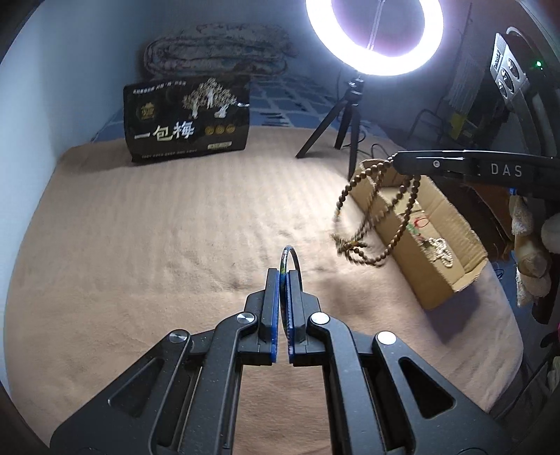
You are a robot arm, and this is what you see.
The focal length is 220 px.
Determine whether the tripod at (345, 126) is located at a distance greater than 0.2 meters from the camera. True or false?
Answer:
true
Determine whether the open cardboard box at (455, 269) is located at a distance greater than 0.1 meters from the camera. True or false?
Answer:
true
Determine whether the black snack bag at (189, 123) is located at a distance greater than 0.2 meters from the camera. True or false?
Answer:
true
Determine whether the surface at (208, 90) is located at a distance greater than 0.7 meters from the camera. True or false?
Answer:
false
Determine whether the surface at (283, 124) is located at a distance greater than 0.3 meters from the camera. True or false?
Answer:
true
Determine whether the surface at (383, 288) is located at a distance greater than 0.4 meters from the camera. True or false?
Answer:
false
